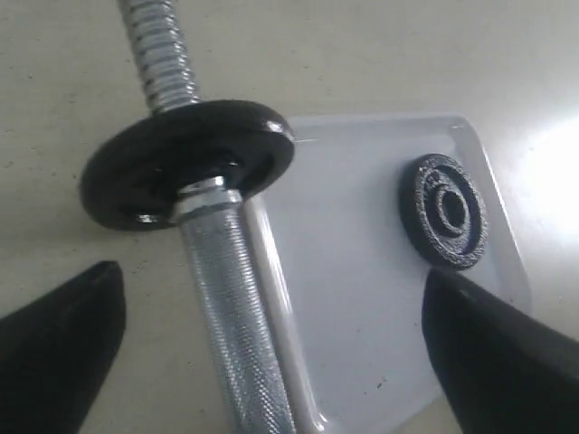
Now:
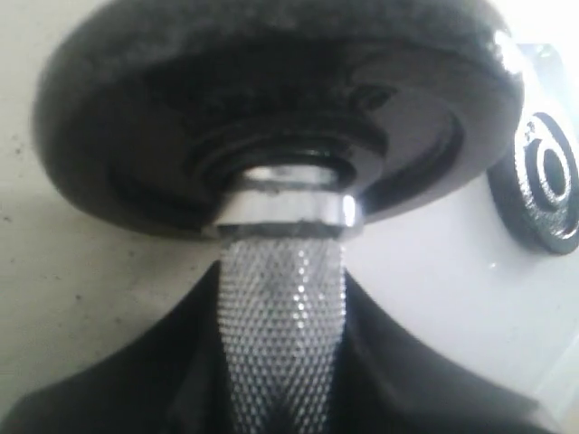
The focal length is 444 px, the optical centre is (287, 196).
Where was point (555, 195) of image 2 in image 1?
[453, 225]
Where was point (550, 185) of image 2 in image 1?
[448, 218]
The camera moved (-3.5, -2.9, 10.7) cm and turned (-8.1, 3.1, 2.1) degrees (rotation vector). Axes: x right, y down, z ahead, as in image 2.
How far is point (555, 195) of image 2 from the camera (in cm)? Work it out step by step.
Same point in image 1: (453, 225)
Lens distortion: small
Corrected for the turn = (453, 225) rotated by (8.1, -3.1, -2.1) degrees = (426, 157)
Parallax in x = 426 - 555 = -129 px
Pixels from centre = 426 - 287 = 139 px
Depth = (focal length * move right - pixels from centre * move ahead) / parallax = (444 * (-3.5) - 139 * 10.7) / (-129) = (-1554 - 1487.3) / (-129) = -3041.3 / (-129) = 23.6 cm
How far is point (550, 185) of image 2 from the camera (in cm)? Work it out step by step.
Same point in image 1: (448, 218)
Lens distortion: small
Corrected for the turn = (448, 218) rotated by (8.1, -3.1, -2.1) degrees = (421, 150)
Parallax in x = 421 - 550 = -129 px
Pixels from centre = 421 - 287 = 134 px
Depth = (focal length * move right - pixels from centre * move ahead) / parallax = (444 * (-3.5) - 134 * 10.7) / (-129) = (-1554 - 1433.8) / (-129) = -2987.8 / (-129) = 23.2 cm
